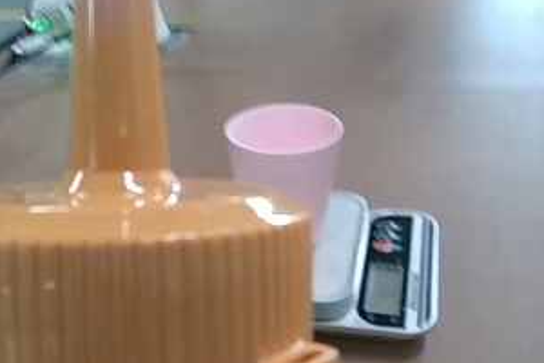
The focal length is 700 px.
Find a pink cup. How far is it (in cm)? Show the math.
Location: (294, 164)
Opposite edges: (231, 161), (335, 177)
Span in pixels = √((335 − 231)² + (177 − 161)²) = 105 px
True span ≈ 7.0 cm
Distance from the camera = focal length × true span ÷ span in pixels = 700 × 7.0 ÷ 105 = 46.7 cm
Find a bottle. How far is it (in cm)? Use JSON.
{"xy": [124, 354], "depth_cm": 7.3}
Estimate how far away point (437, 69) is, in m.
0.859
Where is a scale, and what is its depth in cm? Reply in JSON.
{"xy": [374, 260], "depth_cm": 50.8}
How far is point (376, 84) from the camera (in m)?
0.839
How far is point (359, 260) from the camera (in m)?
0.500
